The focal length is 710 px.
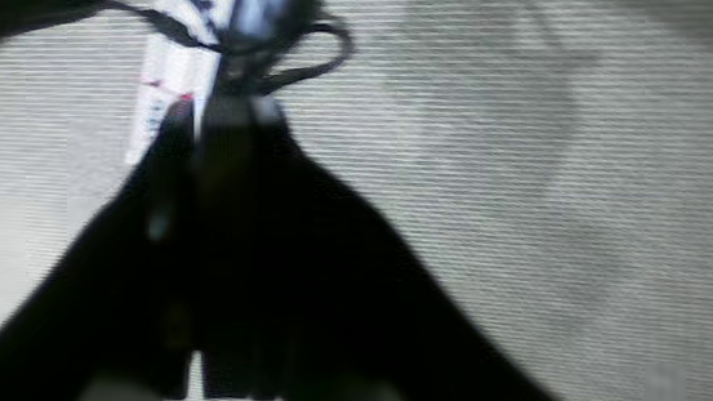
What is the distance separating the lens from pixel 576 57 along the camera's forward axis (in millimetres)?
507

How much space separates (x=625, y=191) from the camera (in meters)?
0.557

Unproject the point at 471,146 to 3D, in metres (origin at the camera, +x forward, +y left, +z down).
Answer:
(0.549, -0.082, -0.041)

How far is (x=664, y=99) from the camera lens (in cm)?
51.9

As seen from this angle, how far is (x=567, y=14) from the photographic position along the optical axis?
49.3 centimetres

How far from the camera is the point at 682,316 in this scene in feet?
2.007

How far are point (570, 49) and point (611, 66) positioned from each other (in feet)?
0.096

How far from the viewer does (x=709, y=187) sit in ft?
1.801

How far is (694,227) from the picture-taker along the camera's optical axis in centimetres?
56.8

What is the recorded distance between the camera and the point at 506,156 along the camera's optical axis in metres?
0.551

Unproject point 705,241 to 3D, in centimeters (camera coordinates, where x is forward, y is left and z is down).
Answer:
(57.3, -25.1, 2.9)

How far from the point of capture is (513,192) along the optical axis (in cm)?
56.6

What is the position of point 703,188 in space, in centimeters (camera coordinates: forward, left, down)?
(55.0, -24.0, -1.0)

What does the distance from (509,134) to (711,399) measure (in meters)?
0.301
